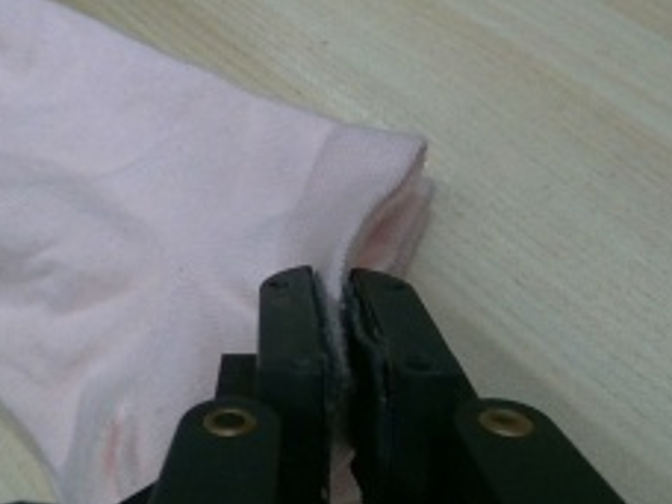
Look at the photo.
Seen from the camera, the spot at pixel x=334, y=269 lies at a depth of 99 millimeters.
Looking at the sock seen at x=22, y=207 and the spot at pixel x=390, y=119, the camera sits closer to the sock seen at x=22, y=207.
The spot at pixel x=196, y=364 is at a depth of 99 millimeters.
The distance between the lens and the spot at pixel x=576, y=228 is 137 millimeters.
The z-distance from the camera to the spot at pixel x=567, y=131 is 145 millimeters.
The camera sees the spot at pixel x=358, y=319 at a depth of 90 millimeters.
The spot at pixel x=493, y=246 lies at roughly 137 millimeters from the camera.
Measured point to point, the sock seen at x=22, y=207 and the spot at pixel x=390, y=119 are 82 millimeters apart.
